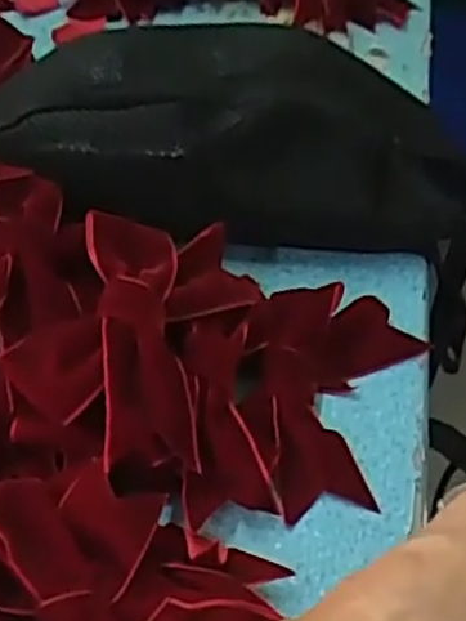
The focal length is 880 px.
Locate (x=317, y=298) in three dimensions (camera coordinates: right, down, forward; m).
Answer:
(0.042, -0.006, 0.436)

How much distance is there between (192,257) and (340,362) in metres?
0.09

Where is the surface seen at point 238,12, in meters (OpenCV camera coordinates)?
(0.004, -0.218, 0.678)

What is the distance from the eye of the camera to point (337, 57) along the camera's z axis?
0.52 m

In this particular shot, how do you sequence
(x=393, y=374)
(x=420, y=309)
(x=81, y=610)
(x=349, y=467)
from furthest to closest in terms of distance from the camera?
(x=420, y=309), (x=393, y=374), (x=349, y=467), (x=81, y=610)

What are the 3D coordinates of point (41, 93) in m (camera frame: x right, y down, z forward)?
(-0.099, -0.111, 0.470)

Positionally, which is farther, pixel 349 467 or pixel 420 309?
pixel 420 309

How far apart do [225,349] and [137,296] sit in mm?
46

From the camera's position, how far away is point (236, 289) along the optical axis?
41.5cm

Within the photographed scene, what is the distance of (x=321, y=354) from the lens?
422mm

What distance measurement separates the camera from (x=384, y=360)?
1.419ft

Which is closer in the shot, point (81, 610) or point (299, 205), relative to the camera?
point (81, 610)

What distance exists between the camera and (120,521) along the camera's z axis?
33.5 centimetres

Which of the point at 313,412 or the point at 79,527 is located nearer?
the point at 79,527

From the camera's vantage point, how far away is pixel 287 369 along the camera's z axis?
412 mm

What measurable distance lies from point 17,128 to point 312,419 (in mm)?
210

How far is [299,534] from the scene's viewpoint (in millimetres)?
364

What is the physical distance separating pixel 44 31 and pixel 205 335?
0.37 m

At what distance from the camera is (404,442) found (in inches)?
15.76

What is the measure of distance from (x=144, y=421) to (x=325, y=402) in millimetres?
111

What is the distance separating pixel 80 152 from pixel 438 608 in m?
0.30

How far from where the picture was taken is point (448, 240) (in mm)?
492

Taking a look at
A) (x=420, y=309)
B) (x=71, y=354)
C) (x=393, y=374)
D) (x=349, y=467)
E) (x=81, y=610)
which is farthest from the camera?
(x=420, y=309)
